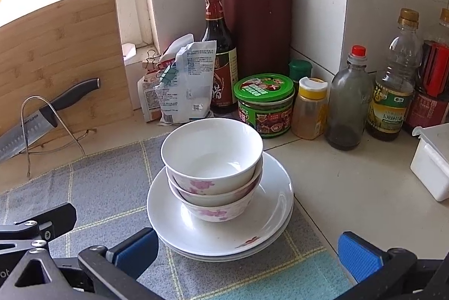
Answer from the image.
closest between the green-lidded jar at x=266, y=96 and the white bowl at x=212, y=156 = white bowl
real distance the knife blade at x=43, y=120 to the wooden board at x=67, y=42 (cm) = 14
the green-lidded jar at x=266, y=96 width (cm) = 9
